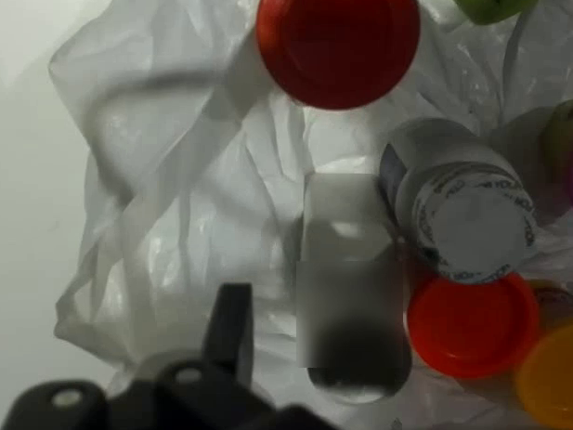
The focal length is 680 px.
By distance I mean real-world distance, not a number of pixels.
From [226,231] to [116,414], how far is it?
0.533 ft

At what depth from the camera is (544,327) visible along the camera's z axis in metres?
0.274

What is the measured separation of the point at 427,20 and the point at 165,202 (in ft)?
0.426

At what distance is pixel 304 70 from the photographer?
0.595ft

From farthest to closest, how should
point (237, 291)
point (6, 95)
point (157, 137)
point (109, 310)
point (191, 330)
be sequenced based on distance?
point (6, 95), point (191, 330), point (109, 310), point (157, 137), point (237, 291)

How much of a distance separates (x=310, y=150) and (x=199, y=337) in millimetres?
91

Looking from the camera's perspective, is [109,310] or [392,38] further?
[109,310]

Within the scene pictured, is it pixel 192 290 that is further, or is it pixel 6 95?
pixel 6 95

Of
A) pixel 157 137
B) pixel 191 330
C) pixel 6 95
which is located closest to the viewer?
pixel 157 137

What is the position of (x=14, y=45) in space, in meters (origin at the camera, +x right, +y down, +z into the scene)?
(-0.114, -0.071, 0.289)

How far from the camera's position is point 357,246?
23.8 cm

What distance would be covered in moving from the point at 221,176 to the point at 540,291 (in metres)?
0.153

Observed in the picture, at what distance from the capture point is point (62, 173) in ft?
1.010

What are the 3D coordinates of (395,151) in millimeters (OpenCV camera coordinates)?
(45, -26, 277)

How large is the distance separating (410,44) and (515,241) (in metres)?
0.082

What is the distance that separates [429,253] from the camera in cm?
22.7

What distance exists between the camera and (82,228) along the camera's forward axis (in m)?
0.317

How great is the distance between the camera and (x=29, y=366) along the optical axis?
13.51 inches

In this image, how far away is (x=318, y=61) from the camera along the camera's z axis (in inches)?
7.10

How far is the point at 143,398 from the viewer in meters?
0.115

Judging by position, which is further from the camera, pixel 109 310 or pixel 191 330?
pixel 191 330

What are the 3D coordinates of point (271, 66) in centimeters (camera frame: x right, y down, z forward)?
(-0.4, -4.0, 18.2)
